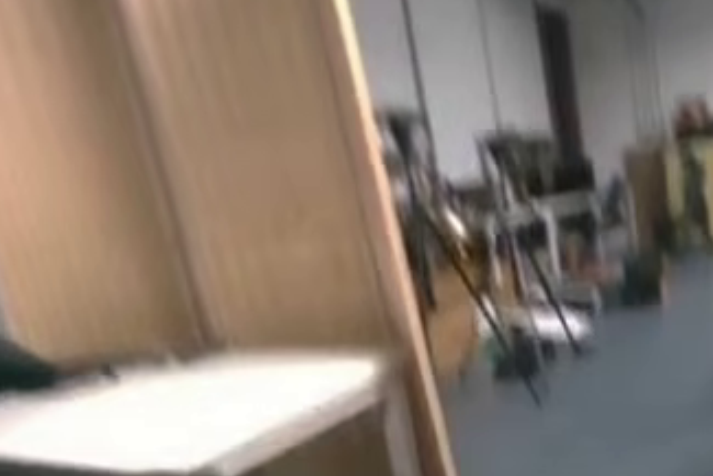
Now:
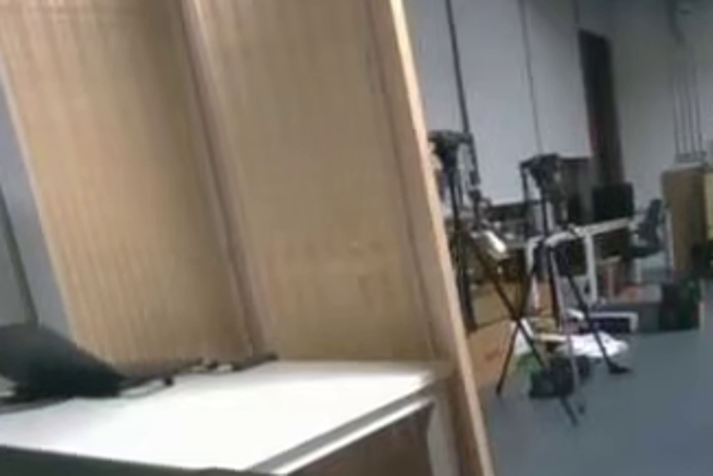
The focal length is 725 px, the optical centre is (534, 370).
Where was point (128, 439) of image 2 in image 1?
[68, 439]
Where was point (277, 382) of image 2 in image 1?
[226, 374]
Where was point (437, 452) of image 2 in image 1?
[396, 443]
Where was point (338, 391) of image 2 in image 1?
[290, 382]
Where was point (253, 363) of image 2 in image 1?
[201, 353]
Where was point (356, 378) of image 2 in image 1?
[309, 368]
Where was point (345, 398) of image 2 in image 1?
[297, 390]
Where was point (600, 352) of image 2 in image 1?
[563, 330]
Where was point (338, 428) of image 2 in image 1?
[289, 422]
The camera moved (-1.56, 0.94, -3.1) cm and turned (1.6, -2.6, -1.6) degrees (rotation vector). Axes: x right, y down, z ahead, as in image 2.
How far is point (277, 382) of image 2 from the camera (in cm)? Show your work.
In image 1: (226, 374)
Lens distortion: small
With the camera's turn undone = (226, 374) rotated by (-1.6, 2.6, 1.6) degrees = (264, 386)
Shift in x = 264 − 277 = -13 px
Pixels from centre = 264 − 534 = -270 px
Depth = (focal length × move right − pixels from centre × move ahead) / shift = (725 × (-1.56) − (-270) × (-3.1)) / (-13) = (-1131 − 837) / (-13) = -1968 / (-13) = 151.4 cm
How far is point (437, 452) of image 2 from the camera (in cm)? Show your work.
In image 1: (396, 443)
Lens distortion: small
With the camera's turn undone = (396, 443) rotated by (-1.6, 2.6, 1.6) degrees = (427, 459)
Shift in x = 427 − 437 = -10 px
Pixels from centre = 427 − 534 = -107 px
Depth = (focal length × move right − pixels from centre × move ahead) / shift = (725 × (-1.56) − (-107) × (-3.1)) / (-10) = (-1131 − 331.7) / (-10) = -1462.7 / (-10) = 146.3 cm
